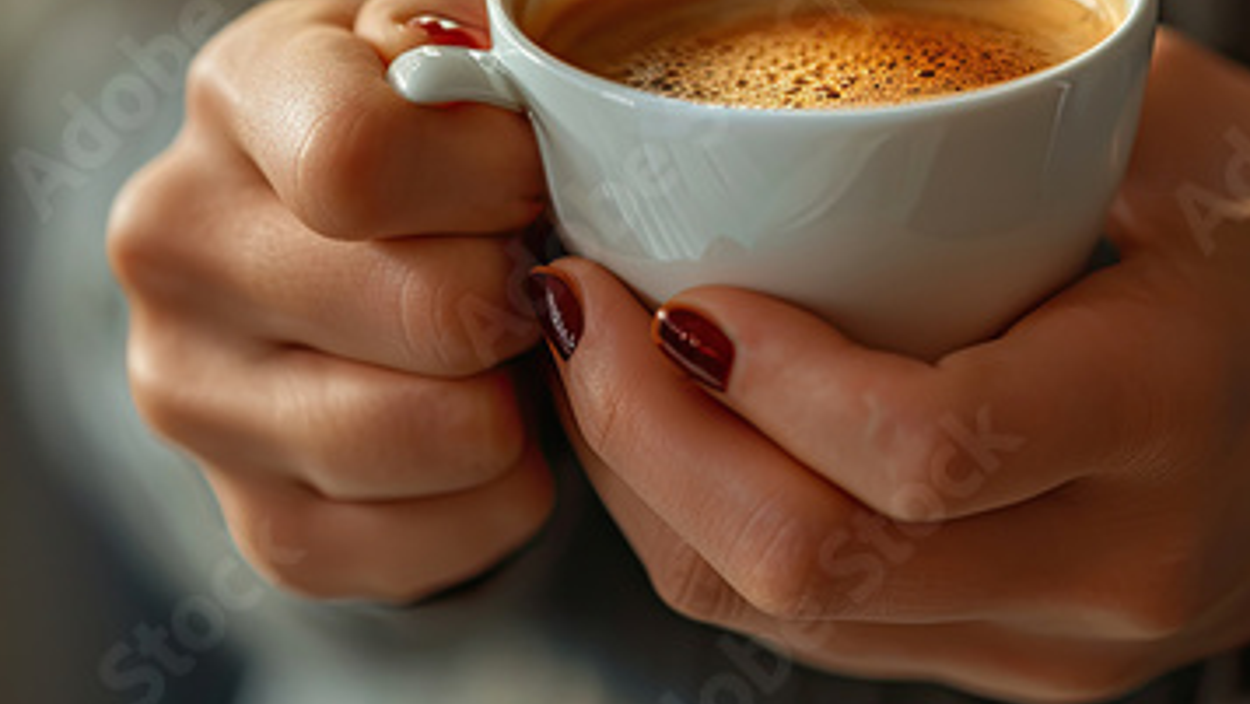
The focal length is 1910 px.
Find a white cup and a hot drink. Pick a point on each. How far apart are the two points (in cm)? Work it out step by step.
White cup: pixel (831, 173), depth ≈ 21.0 cm
Hot drink: pixel (828, 26), depth ≈ 28.0 cm
Offset in the image plane ≈ 2.2 cm
Depth offset = 28.0 − 21.0 = 7.0 cm
Straight-line distance = √(offset in the image plane² + depth offset²) = √(2.2² + 7.0²) = 7.3 cm
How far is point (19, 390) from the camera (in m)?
0.373
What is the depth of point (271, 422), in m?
0.275
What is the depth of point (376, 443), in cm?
26.5
